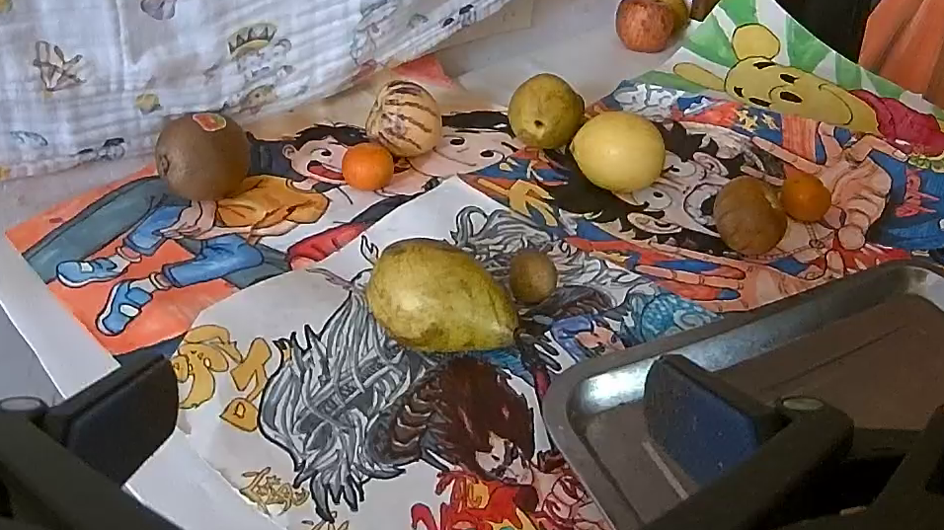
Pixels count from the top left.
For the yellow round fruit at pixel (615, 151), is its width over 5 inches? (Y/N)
N

